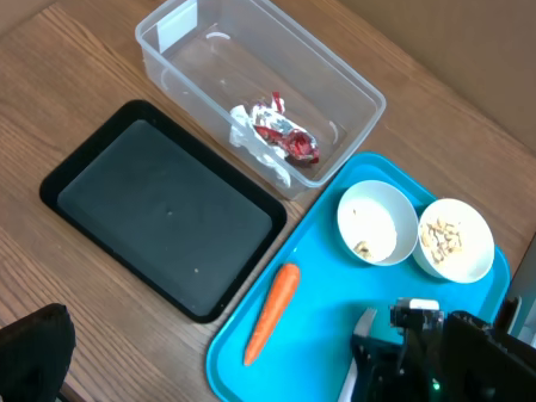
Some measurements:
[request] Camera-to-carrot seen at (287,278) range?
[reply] Approx. 19.6 in
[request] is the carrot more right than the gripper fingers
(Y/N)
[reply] Y
